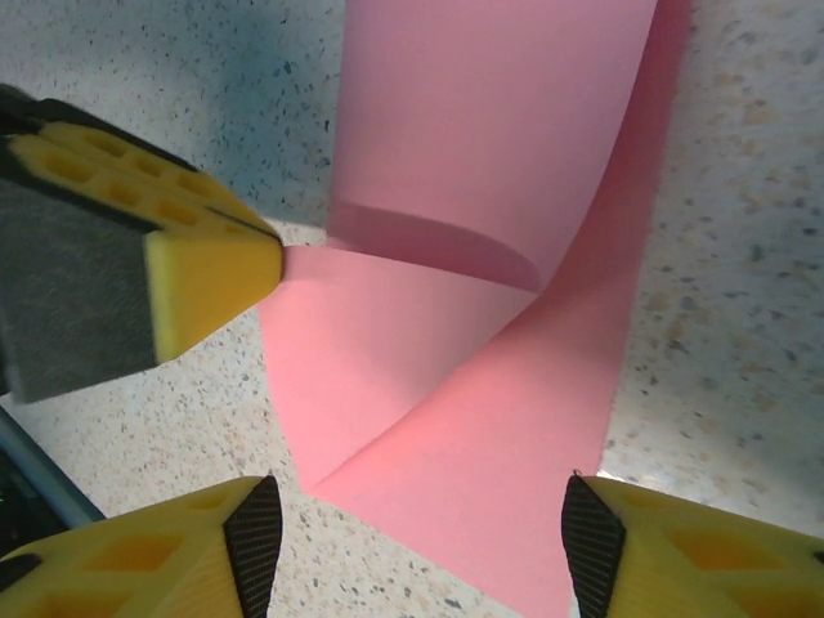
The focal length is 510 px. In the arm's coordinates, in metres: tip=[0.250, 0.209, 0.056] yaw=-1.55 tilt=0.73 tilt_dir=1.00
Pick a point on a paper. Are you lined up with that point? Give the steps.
Paper: at (451, 457)
Where the gripper would land if lowered straight down: (532, 433)
Offset right in the picture ≈ -0.025 m
Offset up in the picture ≈ -0.011 m
Picture right, in the arm's axes = (cos(yaw), sin(yaw)) = (cos(-1.55), sin(-1.55)) = (0.021, -1.000)
Picture up, in the arm's axes = (-sin(yaw), cos(yaw)) = (1.000, 0.021)
Move = offset right · picture right + offset up · picture up = -0.025 · (0.021, -1.000) + (-0.011) · (1.000, 0.021) = (-0.012, 0.025) m
Goal = tip + move = (0.250, 0.209) + (-0.012, 0.025) = (0.238, 0.234) m
Distance to move = √((-0.012)² + 0.025²) = 0.028 m
Lined up (within 0.02 m)? 0.028 ≥ 0.02, so no
